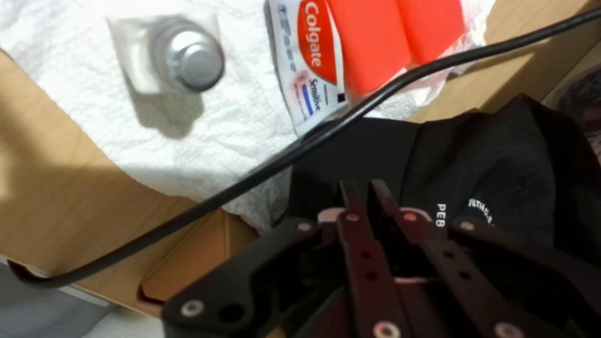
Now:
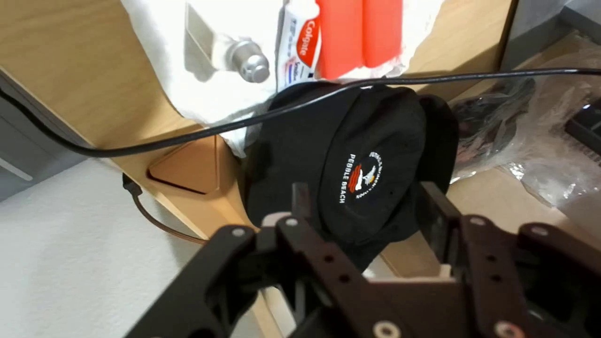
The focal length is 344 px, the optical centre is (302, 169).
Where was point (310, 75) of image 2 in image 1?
[340, 97]
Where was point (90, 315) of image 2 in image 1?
out of view
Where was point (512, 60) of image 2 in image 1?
out of view
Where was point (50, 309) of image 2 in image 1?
out of view
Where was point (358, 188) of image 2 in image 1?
hidden
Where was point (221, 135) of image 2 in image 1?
[227, 209]
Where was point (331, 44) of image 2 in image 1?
[353, 35]
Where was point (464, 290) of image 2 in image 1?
on the gripper
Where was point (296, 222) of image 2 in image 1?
on the gripper
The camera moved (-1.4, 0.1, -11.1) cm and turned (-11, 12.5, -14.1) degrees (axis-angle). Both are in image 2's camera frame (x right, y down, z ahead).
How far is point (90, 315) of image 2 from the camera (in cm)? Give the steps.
In image 1: out of view, so can't triangulate
Depth ≈ 70.9 cm
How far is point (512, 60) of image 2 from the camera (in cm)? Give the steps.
In image 1: out of view, so can't triangulate
Depth ≈ 48.8 cm
